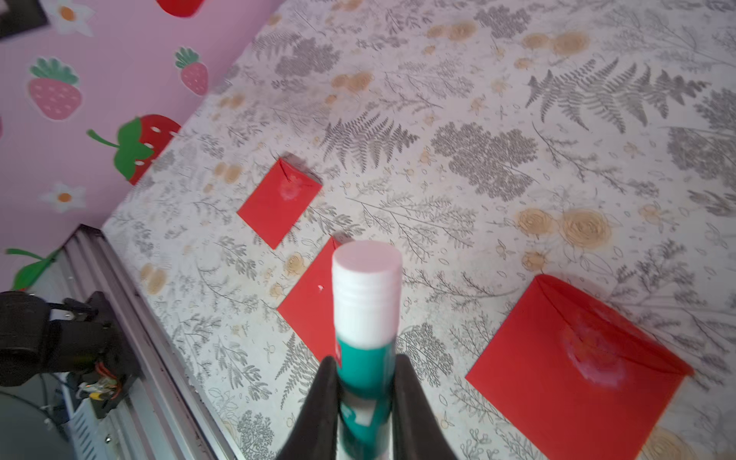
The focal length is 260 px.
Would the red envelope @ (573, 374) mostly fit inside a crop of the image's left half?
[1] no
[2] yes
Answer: 1
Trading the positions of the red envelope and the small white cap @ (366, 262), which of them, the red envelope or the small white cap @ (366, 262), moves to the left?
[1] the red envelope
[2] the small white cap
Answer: 1
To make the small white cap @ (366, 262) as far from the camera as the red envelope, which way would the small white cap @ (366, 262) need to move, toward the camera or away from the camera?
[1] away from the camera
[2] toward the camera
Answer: 1
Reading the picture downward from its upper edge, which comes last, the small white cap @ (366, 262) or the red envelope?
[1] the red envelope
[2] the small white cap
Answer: 1
